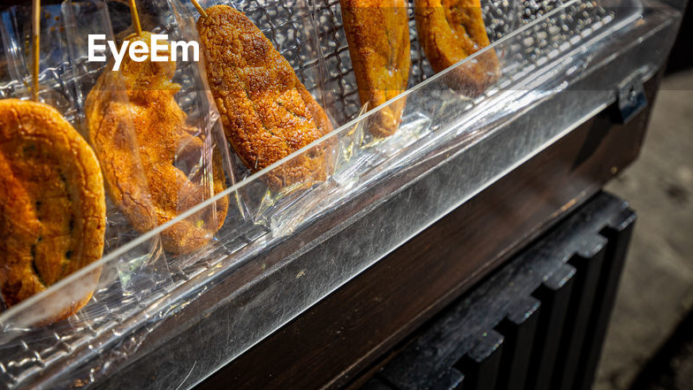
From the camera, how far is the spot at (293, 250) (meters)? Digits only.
0.621
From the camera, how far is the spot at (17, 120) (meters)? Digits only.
0.574
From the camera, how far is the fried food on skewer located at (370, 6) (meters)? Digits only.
0.691
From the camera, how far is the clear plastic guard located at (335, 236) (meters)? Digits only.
0.637
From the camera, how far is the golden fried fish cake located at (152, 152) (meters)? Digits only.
0.621
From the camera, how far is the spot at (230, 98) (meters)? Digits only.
0.635
